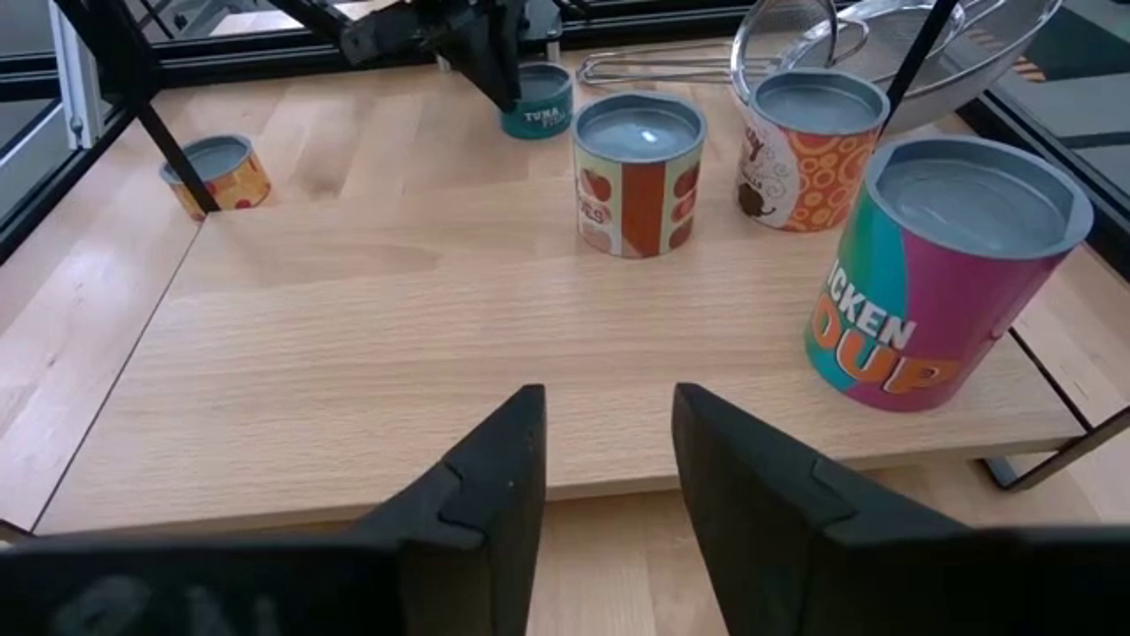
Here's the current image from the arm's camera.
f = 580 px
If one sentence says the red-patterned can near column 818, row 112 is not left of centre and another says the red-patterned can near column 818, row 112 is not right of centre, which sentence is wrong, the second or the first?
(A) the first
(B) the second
B
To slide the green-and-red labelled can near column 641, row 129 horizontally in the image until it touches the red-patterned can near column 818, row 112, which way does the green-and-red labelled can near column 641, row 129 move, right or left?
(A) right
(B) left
A
